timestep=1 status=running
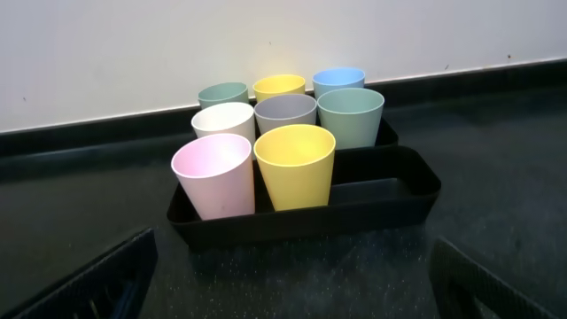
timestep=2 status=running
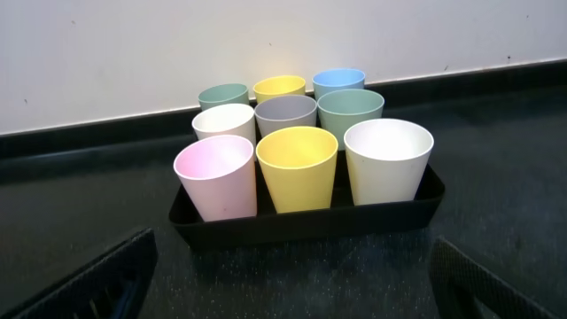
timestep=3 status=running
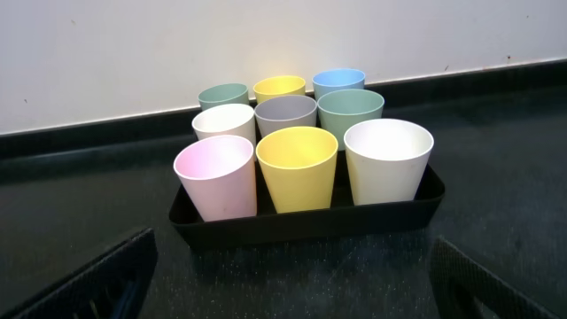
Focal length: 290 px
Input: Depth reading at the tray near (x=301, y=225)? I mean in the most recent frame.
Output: 0.268 m
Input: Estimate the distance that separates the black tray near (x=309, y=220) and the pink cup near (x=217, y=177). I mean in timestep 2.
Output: 0.093 m
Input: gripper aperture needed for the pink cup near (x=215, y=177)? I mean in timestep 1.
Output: 0.065 m
